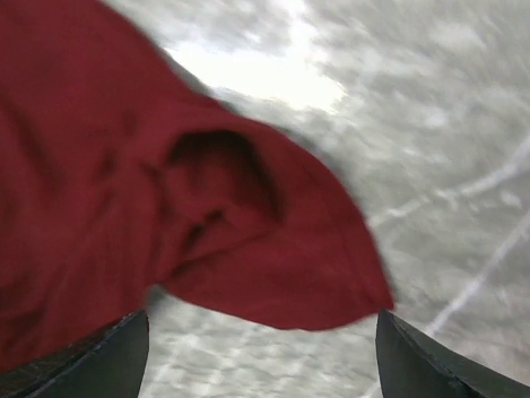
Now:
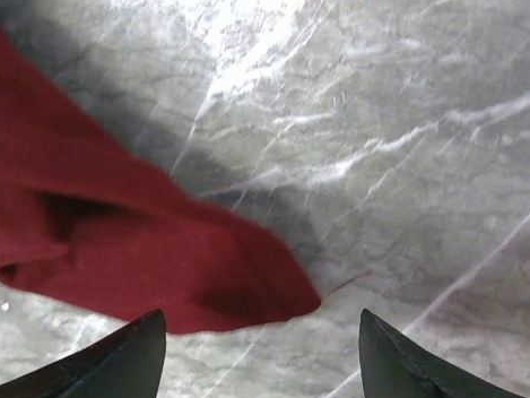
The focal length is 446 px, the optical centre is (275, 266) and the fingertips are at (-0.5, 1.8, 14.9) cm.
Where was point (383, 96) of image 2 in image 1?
[393, 182]
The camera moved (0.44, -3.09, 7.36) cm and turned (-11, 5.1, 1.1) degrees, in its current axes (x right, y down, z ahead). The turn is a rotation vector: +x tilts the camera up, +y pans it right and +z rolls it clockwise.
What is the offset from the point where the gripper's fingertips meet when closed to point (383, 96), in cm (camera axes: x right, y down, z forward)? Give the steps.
Match in image 1: (393, 182)
Lens distortion: small
Corrected for the turn = (393, 182) rotated by (11, -5.1, -1.1) degrees = (354, 89)
Disparity in x = 354 - 383 = -29 px
Pixels from centre = 354 - 275 = 79 px
Depth = (focal length · move right - pixels from centre · move ahead) / disparity = (446 · 0.44 - 79 · 7.36) / (-29) = (196.24 - 581.44) / (-29) = -385.2 / (-29) = 13.3 cm
Right of the camera = (x - centre x) · depth / focal length = (383 - 275) · 13.3 / 446 = 3.2 cm
Down from the camera = (y - centre y) · depth / focal length = (96 - 266) · 13.3 / 446 = -5.1 cm
Offset = (right, down, depth) - fingertips = (3.2, -5.1, 13.3) - (-0.5, 1.8, 14.9) = (3.7, -6.9, -1.6) cm
Would the fingertips close on that exact spot? no
